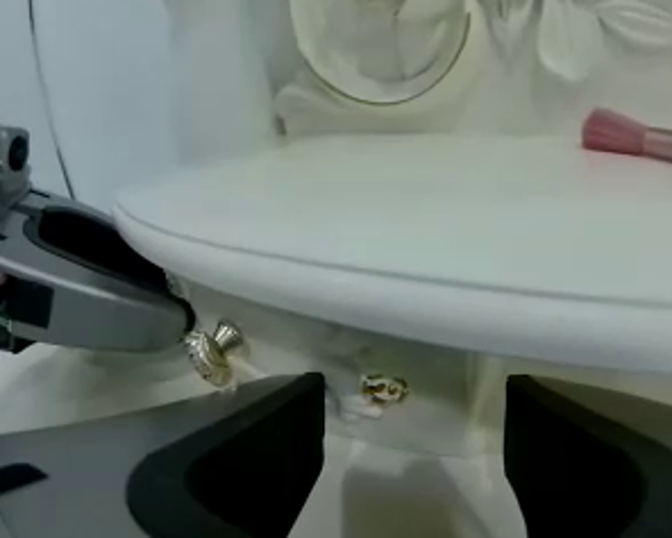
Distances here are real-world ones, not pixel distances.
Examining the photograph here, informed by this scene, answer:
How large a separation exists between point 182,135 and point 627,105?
291 millimetres

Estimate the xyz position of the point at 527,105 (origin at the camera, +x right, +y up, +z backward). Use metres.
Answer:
(0.087, 0.075, -0.129)

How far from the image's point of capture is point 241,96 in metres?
0.225

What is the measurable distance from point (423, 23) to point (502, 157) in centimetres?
8.2

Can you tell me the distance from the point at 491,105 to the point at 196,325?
0.581 feet

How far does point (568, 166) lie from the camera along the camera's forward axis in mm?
93

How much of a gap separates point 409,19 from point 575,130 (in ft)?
0.315

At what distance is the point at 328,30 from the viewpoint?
17.3cm

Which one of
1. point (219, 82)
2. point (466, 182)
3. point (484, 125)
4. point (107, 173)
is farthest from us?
point (107, 173)

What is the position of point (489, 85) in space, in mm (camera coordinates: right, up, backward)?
(71, 87, -136)

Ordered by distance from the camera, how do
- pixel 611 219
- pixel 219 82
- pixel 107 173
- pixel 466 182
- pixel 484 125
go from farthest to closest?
pixel 107 173 → pixel 219 82 → pixel 484 125 → pixel 466 182 → pixel 611 219

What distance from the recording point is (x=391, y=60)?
6.30 inches

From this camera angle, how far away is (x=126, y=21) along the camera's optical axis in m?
0.369

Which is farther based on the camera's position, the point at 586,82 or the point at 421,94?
the point at 421,94

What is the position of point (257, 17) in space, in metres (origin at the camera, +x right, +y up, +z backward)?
(-0.067, 0.182, -0.218)

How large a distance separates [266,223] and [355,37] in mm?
139

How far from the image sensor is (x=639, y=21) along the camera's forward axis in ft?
0.261

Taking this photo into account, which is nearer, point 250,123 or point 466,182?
point 466,182

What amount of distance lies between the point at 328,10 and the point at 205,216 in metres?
0.147

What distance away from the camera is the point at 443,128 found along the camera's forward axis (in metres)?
0.164

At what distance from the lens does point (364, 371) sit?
0.337ft

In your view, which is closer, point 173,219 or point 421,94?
point 173,219

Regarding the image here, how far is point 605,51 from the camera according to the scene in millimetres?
95
